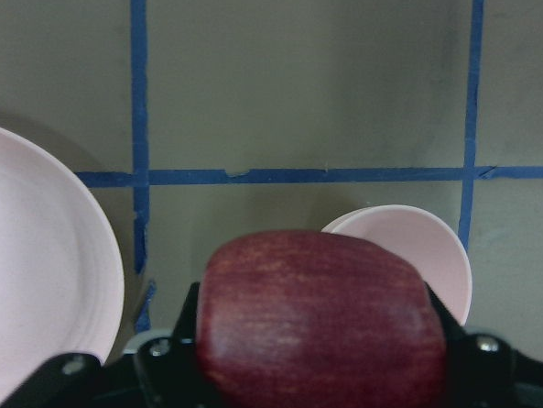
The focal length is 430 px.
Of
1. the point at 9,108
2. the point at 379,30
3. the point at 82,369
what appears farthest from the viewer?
the point at 379,30

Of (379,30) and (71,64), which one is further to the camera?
(379,30)

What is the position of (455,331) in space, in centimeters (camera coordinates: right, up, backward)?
(5.0, -3.5, -11.6)

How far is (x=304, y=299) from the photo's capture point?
118 millimetres

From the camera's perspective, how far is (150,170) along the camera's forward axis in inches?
11.01

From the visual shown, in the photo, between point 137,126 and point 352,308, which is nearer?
point 352,308

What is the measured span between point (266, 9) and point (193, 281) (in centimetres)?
18.9

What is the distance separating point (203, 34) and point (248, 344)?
223 mm

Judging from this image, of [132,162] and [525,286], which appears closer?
[132,162]

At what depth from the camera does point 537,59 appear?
33.4cm

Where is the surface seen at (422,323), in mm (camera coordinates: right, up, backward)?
(41, -33, -117)

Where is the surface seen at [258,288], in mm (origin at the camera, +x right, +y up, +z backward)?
(-4, -24, -123)

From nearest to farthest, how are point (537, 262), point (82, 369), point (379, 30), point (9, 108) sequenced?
point (82, 369) < point (9, 108) < point (379, 30) < point (537, 262)

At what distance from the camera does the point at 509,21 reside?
324 millimetres

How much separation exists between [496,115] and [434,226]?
0.402 ft

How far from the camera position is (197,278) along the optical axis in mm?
296

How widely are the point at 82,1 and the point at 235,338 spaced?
0.24 m

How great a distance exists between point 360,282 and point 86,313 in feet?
0.68

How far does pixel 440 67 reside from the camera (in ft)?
1.04

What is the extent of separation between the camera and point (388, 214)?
10.81 inches

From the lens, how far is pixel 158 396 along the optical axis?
0.08 m

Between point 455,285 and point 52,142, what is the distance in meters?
0.28

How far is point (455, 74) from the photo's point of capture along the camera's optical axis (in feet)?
1.05
